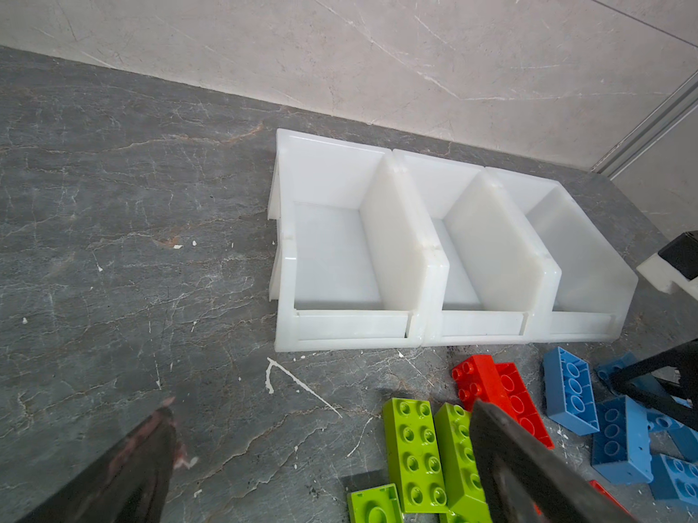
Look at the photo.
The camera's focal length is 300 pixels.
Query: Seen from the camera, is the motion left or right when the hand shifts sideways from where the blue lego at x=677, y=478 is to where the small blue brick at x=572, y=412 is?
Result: Left.
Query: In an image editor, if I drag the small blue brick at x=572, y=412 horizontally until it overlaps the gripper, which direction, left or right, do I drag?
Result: Left.
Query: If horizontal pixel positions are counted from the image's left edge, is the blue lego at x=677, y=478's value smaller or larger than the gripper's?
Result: Larger.
